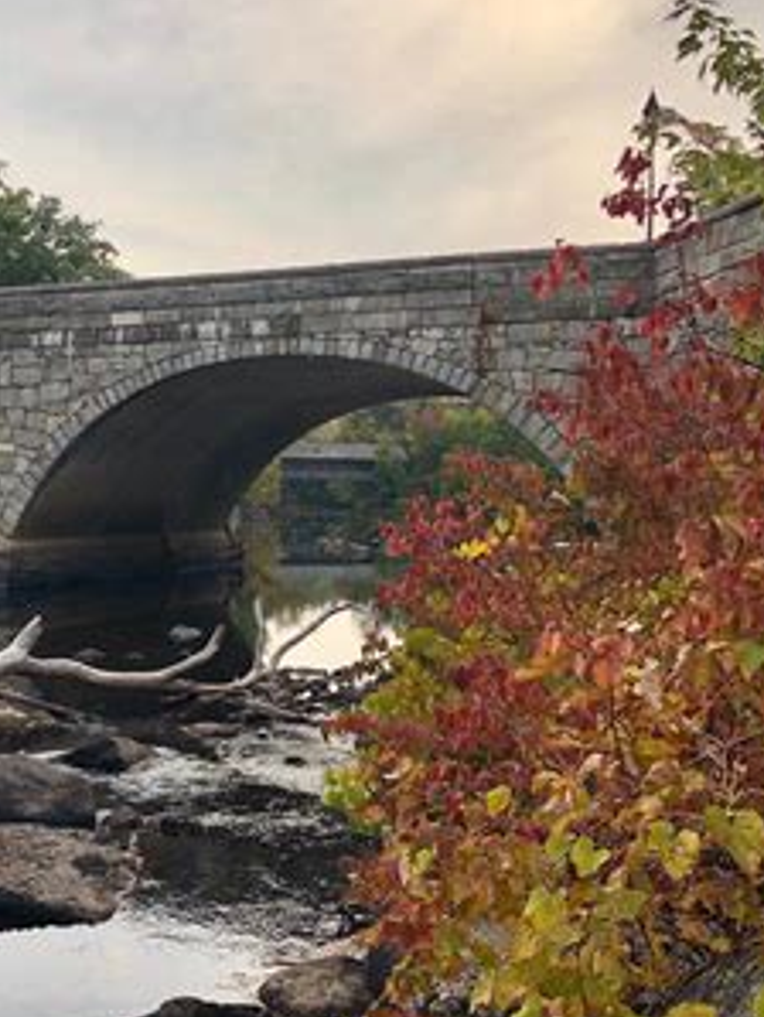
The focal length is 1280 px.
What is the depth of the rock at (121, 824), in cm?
936.3
